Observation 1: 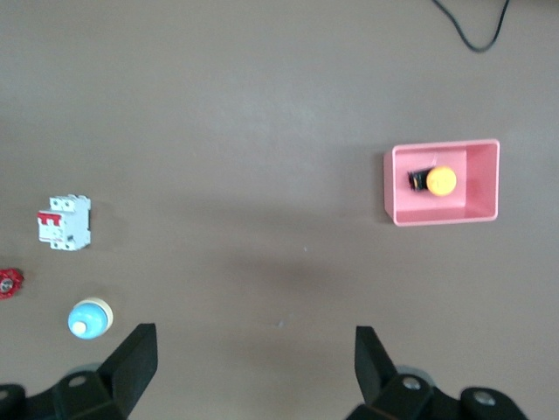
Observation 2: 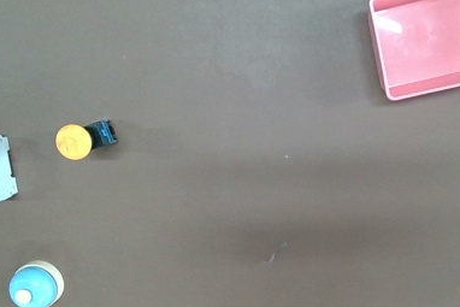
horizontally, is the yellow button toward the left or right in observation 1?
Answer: Right
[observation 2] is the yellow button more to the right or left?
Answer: Left
